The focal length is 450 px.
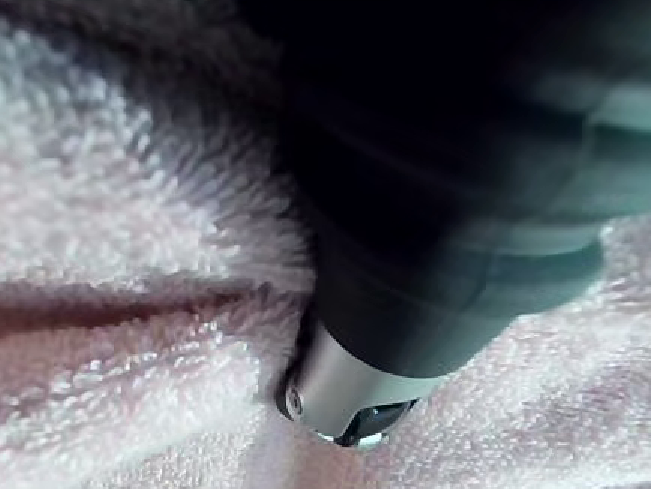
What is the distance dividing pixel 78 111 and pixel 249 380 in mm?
51

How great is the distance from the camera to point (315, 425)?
87 mm

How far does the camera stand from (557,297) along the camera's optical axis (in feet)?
0.242

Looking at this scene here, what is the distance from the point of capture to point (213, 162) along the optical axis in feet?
0.235

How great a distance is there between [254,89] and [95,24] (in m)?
0.024

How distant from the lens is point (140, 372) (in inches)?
2.65

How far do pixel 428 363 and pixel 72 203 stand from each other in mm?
60

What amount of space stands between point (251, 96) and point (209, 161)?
0.042 feet

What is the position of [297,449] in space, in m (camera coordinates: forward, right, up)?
(0.110, -0.007, -0.052)

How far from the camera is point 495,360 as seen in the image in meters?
0.094

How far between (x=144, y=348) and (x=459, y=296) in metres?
0.049

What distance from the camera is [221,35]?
2.77 inches

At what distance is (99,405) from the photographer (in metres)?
0.066

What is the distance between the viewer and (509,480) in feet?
0.354

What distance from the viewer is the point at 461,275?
66mm

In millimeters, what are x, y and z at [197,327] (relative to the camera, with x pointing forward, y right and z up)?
(69, -20, -13)

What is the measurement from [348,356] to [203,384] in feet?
0.082

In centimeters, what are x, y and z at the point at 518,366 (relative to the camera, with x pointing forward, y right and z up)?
(9.5, 4.1, -2.6)
